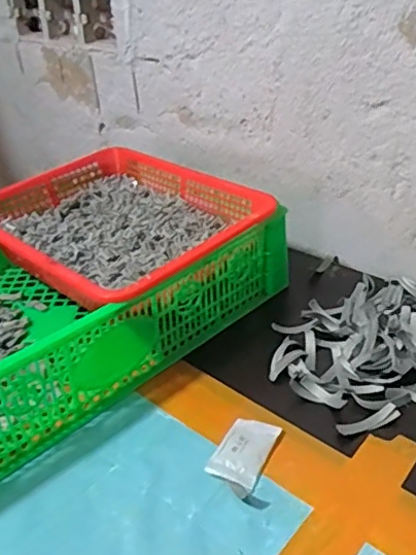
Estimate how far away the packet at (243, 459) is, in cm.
46.9
